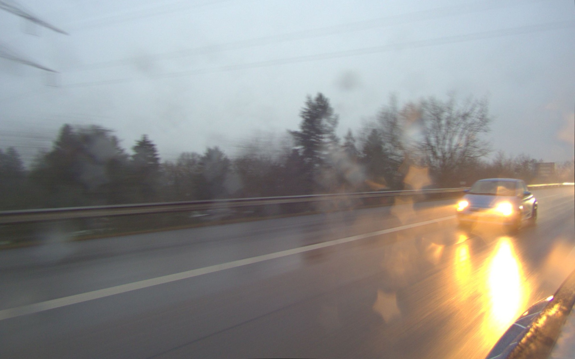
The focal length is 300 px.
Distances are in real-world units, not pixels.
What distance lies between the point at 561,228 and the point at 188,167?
1383cm

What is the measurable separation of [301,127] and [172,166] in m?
42.7

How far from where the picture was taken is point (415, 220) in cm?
1031

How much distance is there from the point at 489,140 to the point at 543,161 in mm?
31116

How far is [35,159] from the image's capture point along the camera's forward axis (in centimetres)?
915

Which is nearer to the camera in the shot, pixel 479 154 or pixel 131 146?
pixel 479 154

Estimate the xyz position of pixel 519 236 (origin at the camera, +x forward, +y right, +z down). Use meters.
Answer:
(8.02, 6.37, 1.57)

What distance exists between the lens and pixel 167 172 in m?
11.5

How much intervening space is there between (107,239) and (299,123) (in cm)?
3601

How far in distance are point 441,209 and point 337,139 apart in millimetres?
41617

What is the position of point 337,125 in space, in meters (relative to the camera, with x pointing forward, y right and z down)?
(55.23, 10.00, -9.11)

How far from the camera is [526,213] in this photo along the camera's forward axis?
8910mm

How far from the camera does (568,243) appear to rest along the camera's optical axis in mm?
6648

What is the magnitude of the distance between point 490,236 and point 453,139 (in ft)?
97.2

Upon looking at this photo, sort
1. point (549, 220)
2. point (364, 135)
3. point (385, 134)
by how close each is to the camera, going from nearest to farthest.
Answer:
1. point (549, 220)
2. point (385, 134)
3. point (364, 135)

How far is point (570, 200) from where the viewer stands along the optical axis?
18985mm

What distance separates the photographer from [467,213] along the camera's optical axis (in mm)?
9186

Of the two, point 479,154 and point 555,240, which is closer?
point 555,240

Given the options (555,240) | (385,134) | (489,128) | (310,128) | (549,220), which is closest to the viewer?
(555,240)

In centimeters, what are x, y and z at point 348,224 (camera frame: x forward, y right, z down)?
(930, 203, 145)

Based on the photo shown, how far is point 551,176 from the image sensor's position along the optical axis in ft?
187

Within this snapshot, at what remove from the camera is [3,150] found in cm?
903

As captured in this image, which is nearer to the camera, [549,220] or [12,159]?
[12,159]
